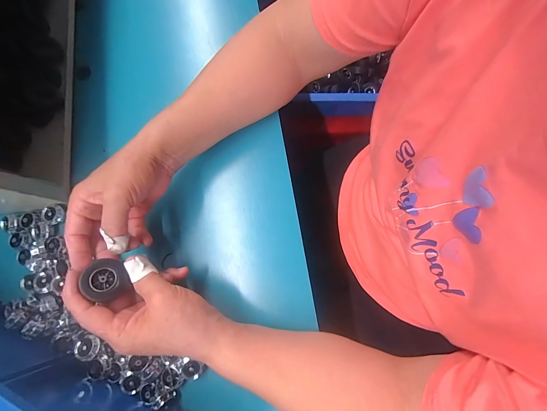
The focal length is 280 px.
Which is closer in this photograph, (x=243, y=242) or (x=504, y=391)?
(x=504, y=391)

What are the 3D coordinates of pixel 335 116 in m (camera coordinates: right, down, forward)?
(0.137, -0.196, 0.611)

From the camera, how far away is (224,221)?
0.328m

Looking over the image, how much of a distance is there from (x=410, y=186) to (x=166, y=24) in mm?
412

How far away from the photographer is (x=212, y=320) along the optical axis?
0.247 metres

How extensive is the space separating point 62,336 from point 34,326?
37 millimetres

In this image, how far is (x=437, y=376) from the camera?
0.736 feet

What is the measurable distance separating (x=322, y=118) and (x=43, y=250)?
0.562 m

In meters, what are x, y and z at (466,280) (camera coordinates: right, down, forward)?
(0.152, 0.059, 0.216)

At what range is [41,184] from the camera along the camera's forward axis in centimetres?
33.3

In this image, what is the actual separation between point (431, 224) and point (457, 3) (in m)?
0.159

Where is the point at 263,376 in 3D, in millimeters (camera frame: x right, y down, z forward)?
(-9, 149, 240)

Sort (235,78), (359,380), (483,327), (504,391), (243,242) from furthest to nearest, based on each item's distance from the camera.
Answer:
(243,242) > (235,78) > (359,380) > (483,327) > (504,391)

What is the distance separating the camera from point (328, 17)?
25.1 cm

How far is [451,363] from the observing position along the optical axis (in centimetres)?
22.7

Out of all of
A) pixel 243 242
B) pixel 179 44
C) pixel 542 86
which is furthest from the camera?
pixel 179 44

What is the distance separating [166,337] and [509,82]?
302 millimetres

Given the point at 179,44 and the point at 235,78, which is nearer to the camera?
the point at 235,78

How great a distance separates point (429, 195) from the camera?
23.1cm

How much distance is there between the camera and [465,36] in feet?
0.591

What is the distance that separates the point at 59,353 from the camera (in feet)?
0.994

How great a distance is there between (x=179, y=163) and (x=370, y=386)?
10.99 inches

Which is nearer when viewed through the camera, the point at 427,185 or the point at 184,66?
the point at 427,185
